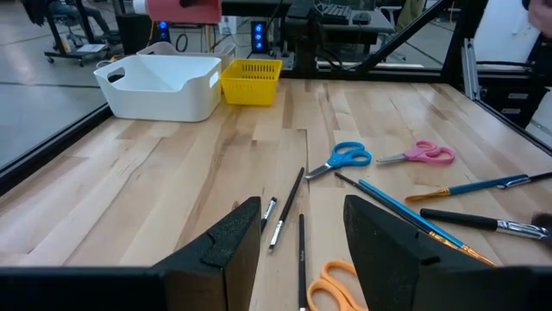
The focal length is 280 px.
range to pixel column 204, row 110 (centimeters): 49.8
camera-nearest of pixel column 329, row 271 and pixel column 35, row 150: pixel column 329, row 271
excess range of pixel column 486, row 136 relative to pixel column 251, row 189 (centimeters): 12.2
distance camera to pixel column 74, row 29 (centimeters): 407.3
